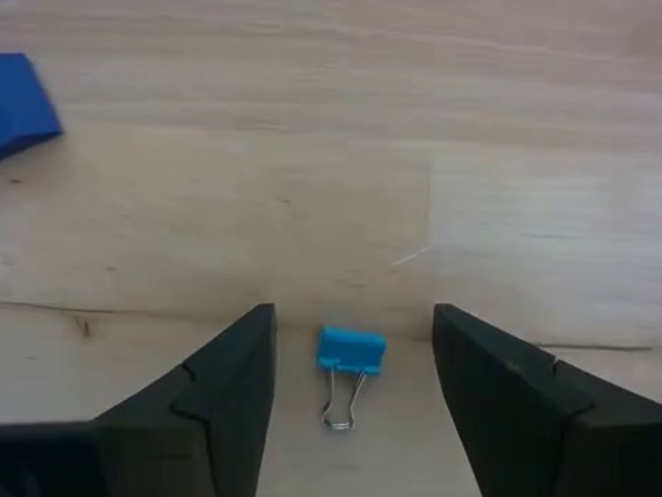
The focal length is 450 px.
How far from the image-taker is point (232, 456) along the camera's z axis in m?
0.068

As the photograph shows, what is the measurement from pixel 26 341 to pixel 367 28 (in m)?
0.112

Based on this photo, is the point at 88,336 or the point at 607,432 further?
the point at 88,336

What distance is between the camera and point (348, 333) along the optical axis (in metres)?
0.107

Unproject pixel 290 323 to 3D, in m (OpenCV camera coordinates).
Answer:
(-0.010, 0.018, 0.109)

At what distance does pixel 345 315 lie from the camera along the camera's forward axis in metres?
0.110

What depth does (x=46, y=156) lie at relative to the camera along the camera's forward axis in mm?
105

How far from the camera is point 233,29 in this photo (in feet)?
0.349

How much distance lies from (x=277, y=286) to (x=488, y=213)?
0.055 m

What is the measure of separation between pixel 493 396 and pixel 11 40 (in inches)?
5.18

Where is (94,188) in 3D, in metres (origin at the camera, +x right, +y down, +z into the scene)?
(-0.057, -0.014, 0.106)

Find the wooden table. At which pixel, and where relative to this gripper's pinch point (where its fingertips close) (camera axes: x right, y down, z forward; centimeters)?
[436,164], offset (1.7, -3.8, 0.1)

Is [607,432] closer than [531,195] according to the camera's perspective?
Yes

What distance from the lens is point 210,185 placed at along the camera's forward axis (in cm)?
10.7

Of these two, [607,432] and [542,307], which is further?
[542,307]

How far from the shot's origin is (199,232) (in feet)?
0.352

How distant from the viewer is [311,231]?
0.109 metres

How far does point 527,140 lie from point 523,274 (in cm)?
3.3
